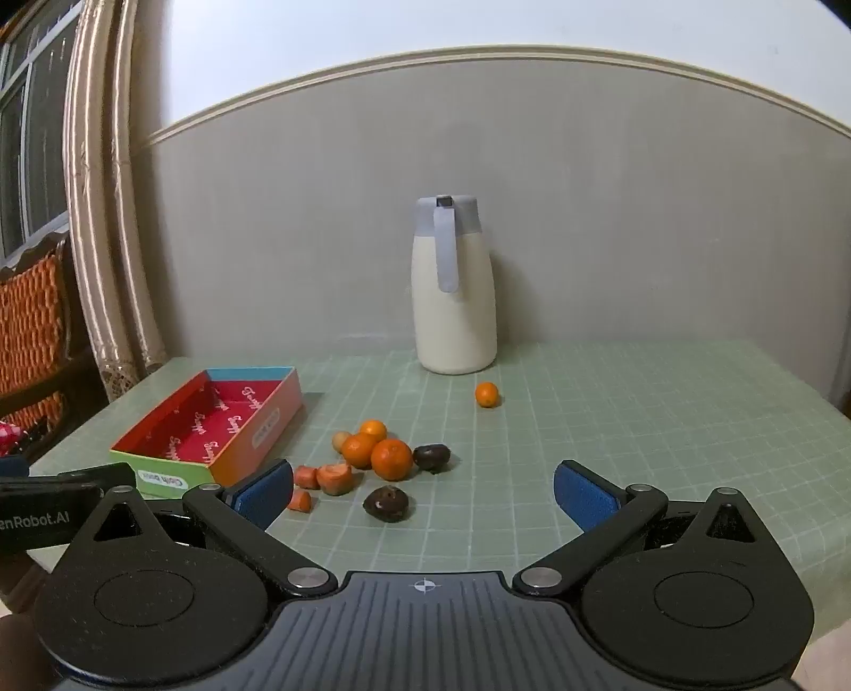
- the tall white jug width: 5 inches
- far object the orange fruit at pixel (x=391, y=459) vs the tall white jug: the tall white jug
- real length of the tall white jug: 10 inches
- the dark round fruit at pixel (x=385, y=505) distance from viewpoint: 13 inches
